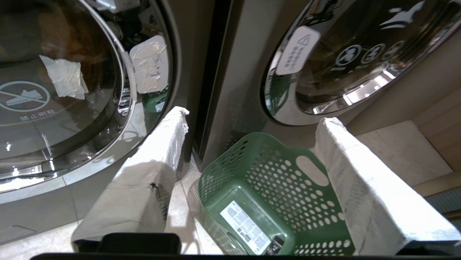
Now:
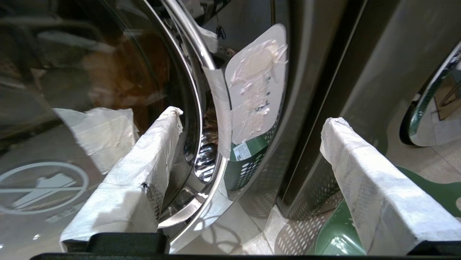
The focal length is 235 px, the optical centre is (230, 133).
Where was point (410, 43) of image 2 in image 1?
[248, 61]
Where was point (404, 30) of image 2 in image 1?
[242, 54]
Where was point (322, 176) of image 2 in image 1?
[219, 138]
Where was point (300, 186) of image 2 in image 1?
[206, 144]
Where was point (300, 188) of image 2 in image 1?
[206, 145]
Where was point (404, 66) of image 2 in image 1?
[250, 73]
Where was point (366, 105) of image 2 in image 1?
[236, 92]
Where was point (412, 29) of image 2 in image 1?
[246, 54]
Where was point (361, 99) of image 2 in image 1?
[231, 87]
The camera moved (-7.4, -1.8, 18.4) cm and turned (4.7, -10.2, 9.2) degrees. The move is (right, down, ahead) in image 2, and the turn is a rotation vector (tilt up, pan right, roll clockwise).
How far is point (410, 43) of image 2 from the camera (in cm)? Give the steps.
Same point in image 1: (248, 61)
Lens distortion: small
With the camera's turn undone = (248, 61) rotated by (-4.7, 10.2, -9.2) degrees = (280, 75)
Disparity in x = 280 - 410 = -130 px
Pixels from centre = 280 - 230 = 50 px
Depth = (focal length * move right - pixels from centre * move ahead) / disparity = (235 * (-7.4) - 50 * 18.4) / (-130) = (-1739 - 920) / (-130) = -2659 / (-130) = 20.5 cm
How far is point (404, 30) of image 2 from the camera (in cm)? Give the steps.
Same point in image 1: (242, 54)
Lens distortion: small
With the camera's turn undone = (242, 54) rotated by (-4.7, 10.2, -9.2) degrees = (272, 69)
Disparity in x = 272 - 404 = -132 px
Pixels from centre = 272 - 230 = 42 px
Depth = (focal length * move right - pixels from centre * move ahead) / disparity = (235 * (-7.4) - 42 * 18.4) / (-132) = (-1739 - 772.8) / (-132) = -2511.8 / (-132) = 19.0 cm
